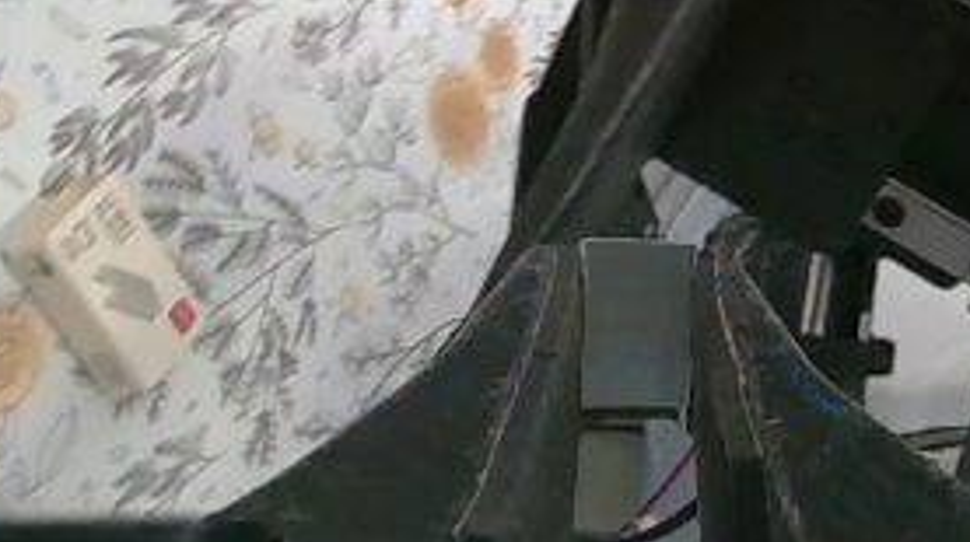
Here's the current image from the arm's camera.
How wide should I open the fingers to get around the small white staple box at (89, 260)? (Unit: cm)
3.5 centimetres wide.
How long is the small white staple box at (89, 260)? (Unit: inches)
About 2.2 inches, I think.
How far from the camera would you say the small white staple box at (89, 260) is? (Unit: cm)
36.5 centimetres, roughly.
